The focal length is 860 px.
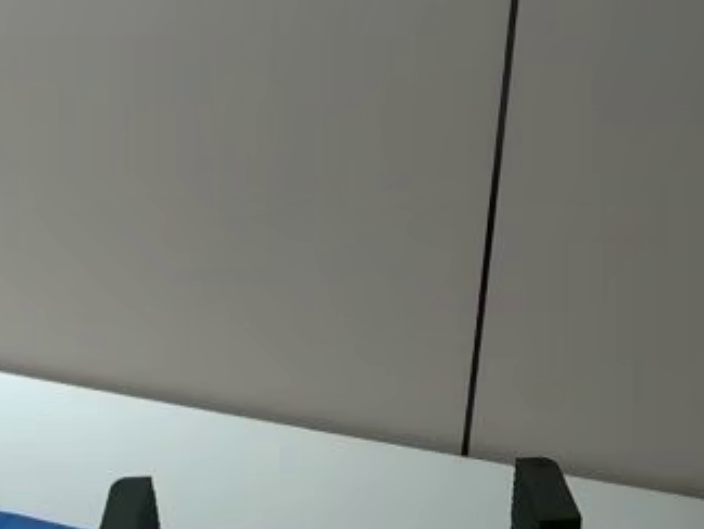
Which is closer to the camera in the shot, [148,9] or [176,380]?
[148,9]

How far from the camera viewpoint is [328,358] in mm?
576

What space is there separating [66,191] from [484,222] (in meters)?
0.28

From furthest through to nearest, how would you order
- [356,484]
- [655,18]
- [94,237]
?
[94,237] > [356,484] > [655,18]

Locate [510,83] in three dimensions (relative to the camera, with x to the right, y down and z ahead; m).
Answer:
(0.089, -0.102, 0.486)

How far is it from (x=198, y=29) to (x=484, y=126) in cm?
18.3

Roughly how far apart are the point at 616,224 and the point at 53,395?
399 mm

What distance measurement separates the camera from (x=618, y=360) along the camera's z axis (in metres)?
0.53

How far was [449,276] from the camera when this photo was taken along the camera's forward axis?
1.754ft

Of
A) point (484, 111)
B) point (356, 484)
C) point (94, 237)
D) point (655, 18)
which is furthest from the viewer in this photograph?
point (94, 237)

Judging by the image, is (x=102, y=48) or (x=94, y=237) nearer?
(x=102, y=48)

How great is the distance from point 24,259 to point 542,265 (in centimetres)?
36.4

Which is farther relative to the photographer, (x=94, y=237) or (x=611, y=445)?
(x=94, y=237)

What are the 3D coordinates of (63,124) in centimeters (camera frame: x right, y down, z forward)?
(-19.3, -9.4, 56.5)

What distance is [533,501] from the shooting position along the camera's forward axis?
155 mm

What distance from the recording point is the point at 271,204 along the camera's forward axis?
0.55 m

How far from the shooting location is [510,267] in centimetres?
52.2

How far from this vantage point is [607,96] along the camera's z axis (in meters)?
0.47

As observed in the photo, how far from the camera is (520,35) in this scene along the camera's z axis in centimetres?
47.6

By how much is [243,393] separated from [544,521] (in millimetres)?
468

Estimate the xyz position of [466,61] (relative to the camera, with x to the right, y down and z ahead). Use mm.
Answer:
(65, -114, 488)

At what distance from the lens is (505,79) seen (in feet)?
1.60

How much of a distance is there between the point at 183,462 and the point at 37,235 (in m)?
0.20
